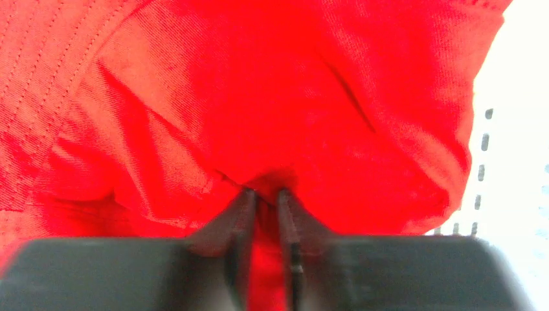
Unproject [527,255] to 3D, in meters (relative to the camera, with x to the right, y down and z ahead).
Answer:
(0.143, 0.054, 0.155)

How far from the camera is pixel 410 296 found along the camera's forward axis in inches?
1.19

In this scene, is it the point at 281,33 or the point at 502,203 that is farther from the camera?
the point at 502,203

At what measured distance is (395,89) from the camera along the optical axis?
12.2 centimetres

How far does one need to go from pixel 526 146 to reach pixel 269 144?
0.429 feet

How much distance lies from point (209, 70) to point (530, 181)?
0.17 metres

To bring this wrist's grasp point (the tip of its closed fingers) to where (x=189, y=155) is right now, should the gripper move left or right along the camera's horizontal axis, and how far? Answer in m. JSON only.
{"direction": "left", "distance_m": 0.036}

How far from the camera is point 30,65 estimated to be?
12.6cm

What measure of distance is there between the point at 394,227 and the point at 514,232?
7.6cm

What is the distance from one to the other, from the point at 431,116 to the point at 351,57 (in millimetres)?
45

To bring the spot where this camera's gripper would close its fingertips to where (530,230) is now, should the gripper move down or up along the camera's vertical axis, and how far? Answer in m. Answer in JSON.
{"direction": "down", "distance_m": 0.021}

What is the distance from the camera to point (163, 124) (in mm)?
132

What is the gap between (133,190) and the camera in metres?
0.14

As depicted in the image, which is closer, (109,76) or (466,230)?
(109,76)

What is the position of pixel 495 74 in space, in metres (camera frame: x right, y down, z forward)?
(0.109, -0.041, 0.134)

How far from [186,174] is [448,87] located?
12.5 cm

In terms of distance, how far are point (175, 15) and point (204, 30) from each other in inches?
0.52

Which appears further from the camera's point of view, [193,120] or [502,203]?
[502,203]

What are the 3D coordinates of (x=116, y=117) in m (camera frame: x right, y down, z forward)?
(-0.072, -0.019, 0.130)

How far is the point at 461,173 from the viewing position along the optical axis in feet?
0.43

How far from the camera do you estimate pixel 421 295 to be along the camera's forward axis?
3.0 cm

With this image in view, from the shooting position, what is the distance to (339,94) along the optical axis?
0.412 ft

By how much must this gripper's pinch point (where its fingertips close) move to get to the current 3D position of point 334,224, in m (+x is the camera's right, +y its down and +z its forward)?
(0.034, 0.014, -0.013)

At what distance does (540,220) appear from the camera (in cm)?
15.0

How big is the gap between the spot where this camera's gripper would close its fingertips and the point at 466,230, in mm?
112
